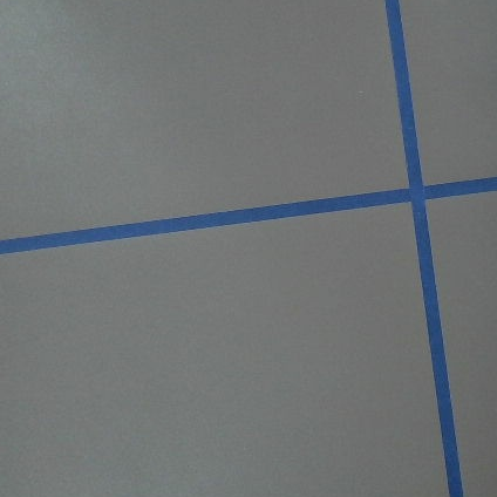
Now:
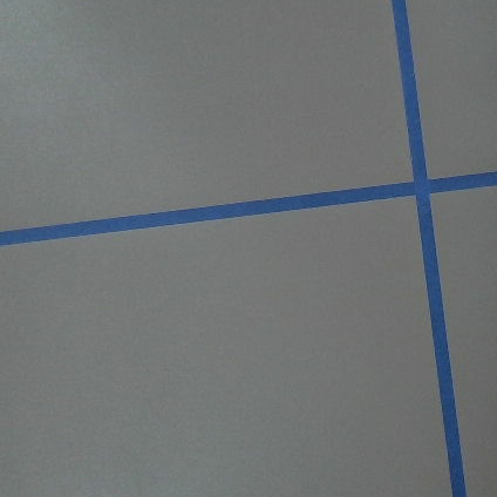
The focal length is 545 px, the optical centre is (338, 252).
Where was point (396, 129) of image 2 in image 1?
[392, 136]
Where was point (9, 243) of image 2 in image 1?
[8, 251]
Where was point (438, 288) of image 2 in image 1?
[435, 294]
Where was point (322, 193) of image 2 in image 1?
[319, 200]
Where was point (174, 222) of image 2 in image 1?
[171, 229]
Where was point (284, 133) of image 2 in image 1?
[280, 140]
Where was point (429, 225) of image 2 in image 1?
[425, 231]
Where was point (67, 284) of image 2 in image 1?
[66, 292]
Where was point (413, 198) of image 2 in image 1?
[408, 205]
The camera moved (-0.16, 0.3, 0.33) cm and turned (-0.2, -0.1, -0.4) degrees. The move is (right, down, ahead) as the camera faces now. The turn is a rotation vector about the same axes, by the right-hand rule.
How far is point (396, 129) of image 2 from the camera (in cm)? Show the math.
In image 1: (392, 136)
Lens distortion: small
Corrected for the turn = (392, 136) rotated by (0.2, 0.1, 0.4) degrees = (394, 134)
Shift in y = 134 − 129 = 5 px, too small to triangulate
Estimated depth ≈ 39.1 cm
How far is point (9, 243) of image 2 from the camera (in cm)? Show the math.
In image 1: (8, 251)
Lens distortion: small
Corrected for the turn = (8, 251) rotated by (0.2, 0.1, 0.4) degrees = (9, 247)
Shift in y = 247 − 243 = 4 px, too small to triangulate
Estimated depth ≈ 39.4 cm
